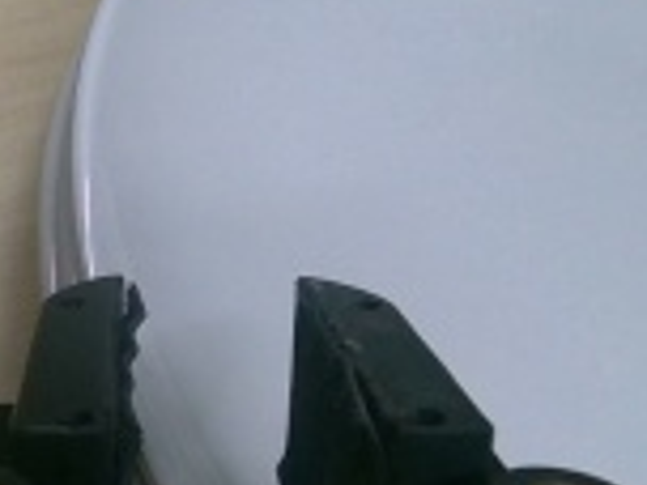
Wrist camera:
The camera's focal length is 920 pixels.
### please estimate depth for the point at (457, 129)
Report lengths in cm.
19.7

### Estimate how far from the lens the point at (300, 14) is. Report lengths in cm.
17.9

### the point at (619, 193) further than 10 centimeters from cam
yes

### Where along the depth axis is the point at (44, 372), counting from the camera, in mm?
77

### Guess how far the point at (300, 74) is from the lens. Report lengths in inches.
6.9

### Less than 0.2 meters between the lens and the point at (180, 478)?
yes

